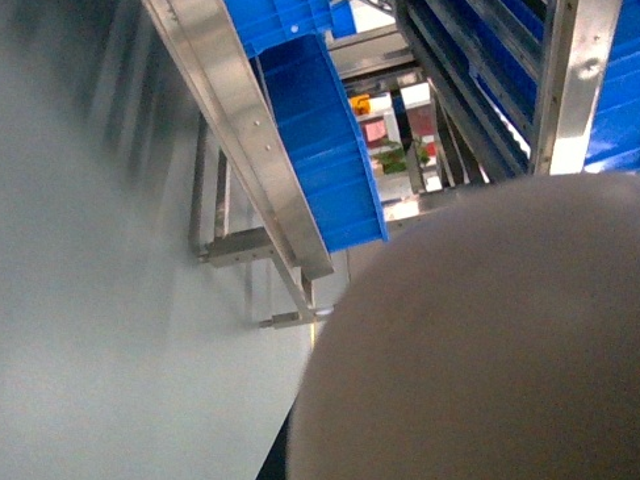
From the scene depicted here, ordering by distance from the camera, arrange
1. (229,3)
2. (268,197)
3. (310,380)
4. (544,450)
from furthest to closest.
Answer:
1. (268,197)
2. (229,3)
3. (310,380)
4. (544,450)

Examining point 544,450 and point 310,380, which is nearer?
point 544,450

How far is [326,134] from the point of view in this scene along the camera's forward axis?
104.2 cm

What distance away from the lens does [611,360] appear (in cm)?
6.4

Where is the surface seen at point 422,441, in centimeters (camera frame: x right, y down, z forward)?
(1.3, 2.6, 6.8)

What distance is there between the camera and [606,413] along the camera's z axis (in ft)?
0.203

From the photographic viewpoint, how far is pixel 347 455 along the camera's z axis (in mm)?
74

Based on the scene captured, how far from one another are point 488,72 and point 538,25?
0.210 meters

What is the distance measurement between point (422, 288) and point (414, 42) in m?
1.728

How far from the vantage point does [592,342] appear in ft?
0.216

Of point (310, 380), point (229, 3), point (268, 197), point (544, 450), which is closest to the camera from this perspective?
point (544, 450)

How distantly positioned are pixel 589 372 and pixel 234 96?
82.2 cm

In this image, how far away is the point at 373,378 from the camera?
0.076 meters

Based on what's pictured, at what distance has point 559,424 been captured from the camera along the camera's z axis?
0.206ft

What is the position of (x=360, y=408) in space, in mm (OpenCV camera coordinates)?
(6, 24, 75)

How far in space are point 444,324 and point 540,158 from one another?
102.3 centimetres

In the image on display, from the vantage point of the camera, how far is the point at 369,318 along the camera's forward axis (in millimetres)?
82

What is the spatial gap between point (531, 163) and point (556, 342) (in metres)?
1.042

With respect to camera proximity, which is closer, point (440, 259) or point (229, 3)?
point (440, 259)

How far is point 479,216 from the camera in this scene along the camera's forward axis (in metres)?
0.085

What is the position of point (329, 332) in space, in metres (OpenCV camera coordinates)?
(0.001, 0.015, 0.088)

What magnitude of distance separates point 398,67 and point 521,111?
2.227 ft
